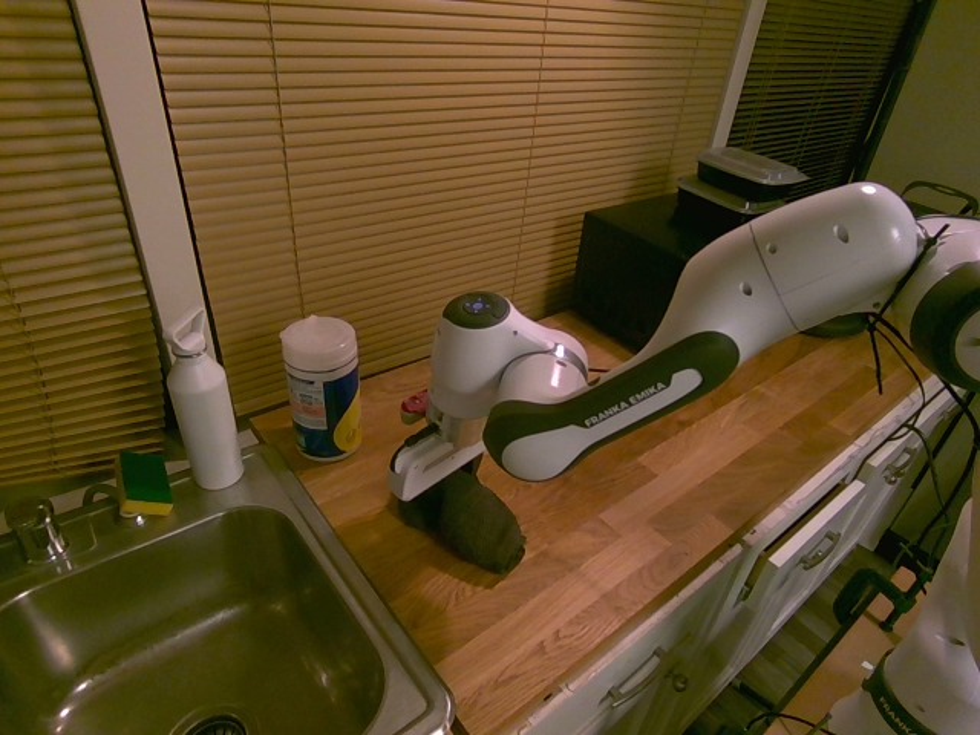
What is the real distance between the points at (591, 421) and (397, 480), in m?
0.281
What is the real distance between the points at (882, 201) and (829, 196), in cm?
3.9
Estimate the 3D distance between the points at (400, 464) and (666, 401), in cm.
32.4
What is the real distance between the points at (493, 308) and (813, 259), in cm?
29.9
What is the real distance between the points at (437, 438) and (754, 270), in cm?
39.8
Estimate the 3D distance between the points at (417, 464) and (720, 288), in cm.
38.7
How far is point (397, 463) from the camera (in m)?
0.713
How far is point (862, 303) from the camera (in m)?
0.527
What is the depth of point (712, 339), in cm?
52.3
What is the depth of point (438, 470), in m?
0.764
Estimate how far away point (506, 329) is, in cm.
63.4
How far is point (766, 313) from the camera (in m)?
0.522
